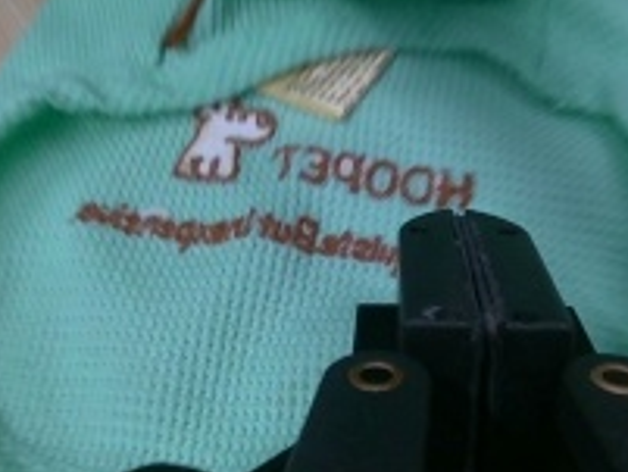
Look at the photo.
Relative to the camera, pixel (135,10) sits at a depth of 183mm.
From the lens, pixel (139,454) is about 137mm away.
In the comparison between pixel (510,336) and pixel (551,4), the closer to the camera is pixel (510,336).
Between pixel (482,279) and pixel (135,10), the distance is 139mm.
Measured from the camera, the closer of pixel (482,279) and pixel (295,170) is pixel (482,279).
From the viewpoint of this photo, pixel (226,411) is 138mm away.
